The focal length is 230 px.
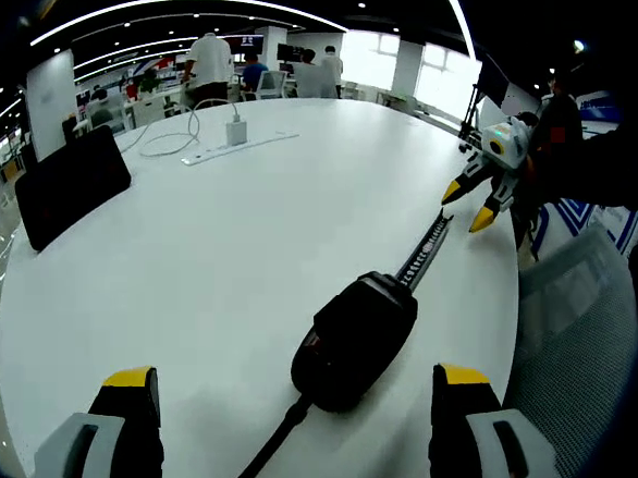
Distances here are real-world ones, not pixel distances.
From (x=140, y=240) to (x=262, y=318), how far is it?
0.623 ft

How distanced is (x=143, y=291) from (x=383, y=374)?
0.786 feet

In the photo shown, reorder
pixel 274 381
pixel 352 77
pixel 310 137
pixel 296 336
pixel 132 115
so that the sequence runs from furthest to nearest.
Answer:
1. pixel 352 77
2. pixel 132 115
3. pixel 310 137
4. pixel 296 336
5. pixel 274 381

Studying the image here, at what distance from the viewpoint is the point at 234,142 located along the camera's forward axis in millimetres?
454

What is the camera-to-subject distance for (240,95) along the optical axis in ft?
9.423

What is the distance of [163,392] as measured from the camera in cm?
11.8

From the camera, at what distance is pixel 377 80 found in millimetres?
4583

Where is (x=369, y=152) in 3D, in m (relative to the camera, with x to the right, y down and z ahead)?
(0.131, -0.223, 0.561)

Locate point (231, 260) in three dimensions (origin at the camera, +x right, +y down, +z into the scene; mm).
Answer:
(-91, 22, 229)

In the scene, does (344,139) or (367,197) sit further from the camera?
(344,139)

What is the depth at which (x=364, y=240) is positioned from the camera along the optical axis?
288mm

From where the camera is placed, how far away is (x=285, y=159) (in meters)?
0.441

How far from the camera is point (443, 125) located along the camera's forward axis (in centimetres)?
303.6

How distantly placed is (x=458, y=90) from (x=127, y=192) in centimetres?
561.0

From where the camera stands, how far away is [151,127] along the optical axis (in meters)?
0.604

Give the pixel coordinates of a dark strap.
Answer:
[256,463]

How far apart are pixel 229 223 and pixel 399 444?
293 mm

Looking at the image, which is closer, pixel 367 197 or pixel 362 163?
pixel 367 197
